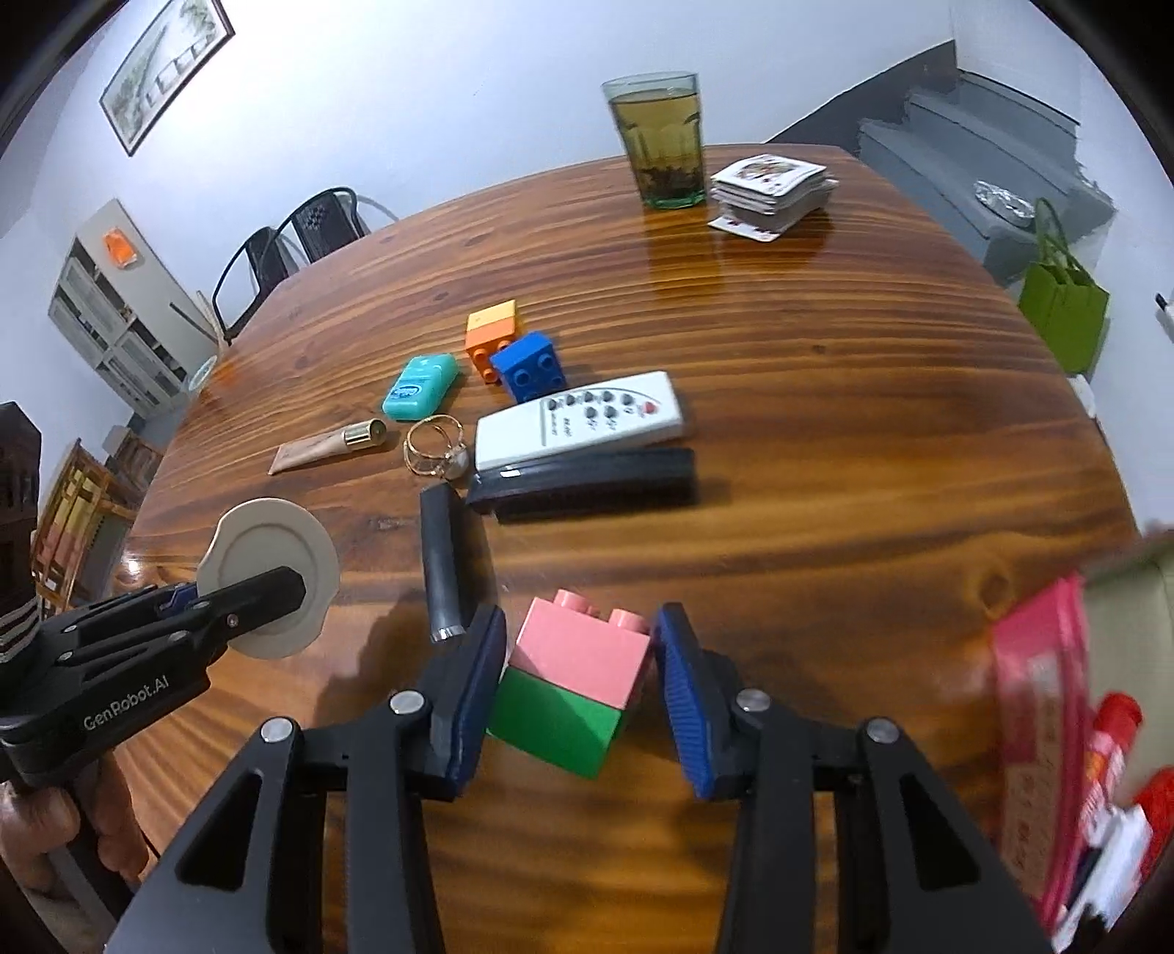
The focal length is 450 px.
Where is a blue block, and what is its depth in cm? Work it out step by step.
Location: (530, 367)
Edge pixels: (499, 378), (558, 357)
Size in pixels = sqrt((558 - 499)**2 + (378 - 357)**2) = 63 px
Actual size ~ 3.4 cm
Depth = focal length * actual size / size in pixels = 450 * 3.4 / 63 = 24.3 cm
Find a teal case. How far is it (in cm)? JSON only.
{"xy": [420, 387], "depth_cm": 26.7}
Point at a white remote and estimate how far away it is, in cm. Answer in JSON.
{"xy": [580, 422], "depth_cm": 21.7}
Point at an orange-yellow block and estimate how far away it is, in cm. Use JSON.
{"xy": [491, 334], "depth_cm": 25.0}
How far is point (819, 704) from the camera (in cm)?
13.7
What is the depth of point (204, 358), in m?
2.086
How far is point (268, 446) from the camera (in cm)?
32.8
